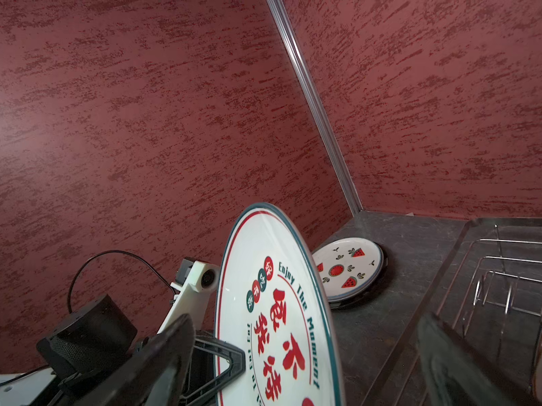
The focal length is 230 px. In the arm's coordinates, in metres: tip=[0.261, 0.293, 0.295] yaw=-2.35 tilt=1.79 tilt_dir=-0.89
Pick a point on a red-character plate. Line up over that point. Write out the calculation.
Red-character plate: at (273, 317)
Where the gripper would land: (334, 393)
Gap right in the picture ≈ -0.041 m
Gap up in the picture ≈ 0.071 m
Picture right, in the arm's axes = (cos(yaw), sin(yaw)) = (cos(-2.35), sin(-2.35)) = (-0.703, -0.711)
Picture up, in the arm's axes = (-sin(yaw), cos(yaw)) = (0.711, -0.703)
Move = gap right × picture right + gap up × picture up = -0.041 × (-0.703, -0.711) + 0.071 × (0.711, -0.703) = (0.079, -0.021) m
Target = tip + move = (0.261, 0.293) + (0.079, -0.021) = (0.340, 0.272) m
Distance to move = √(0.079² + (-0.021)²) = 0.082 m
Already lined up (within 0.02 m)? 0.082 ≥ 0.02, so no
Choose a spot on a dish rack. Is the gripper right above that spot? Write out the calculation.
Dish rack: at (490, 291)
Where the gripper would land: (334, 393)
Gap right in the picture ≈ 0.220 m
Gap up in the picture ≈ 0.251 m
Picture right, in the arm's axes = (cos(yaw), sin(yaw)) = (cos(-2.35), sin(-2.35)) = (-0.703, -0.711)
Picture up, in the arm's axes = (-sin(yaw), cos(yaw)) = (0.711, -0.703)
Move = gap right × picture right + gap up × picture up = 0.220 × (-0.703, -0.711) + 0.251 × (0.711, -0.703) = (0.024, -0.333) m
Target = tip + move = (0.261, 0.293) + (0.024, -0.333) = (0.285, -0.040) m
Distance to move = √(0.024² + (-0.333)²) = 0.334 m
Lined up (within 0.02 m)? 0.334 ≥ 0.02, so no
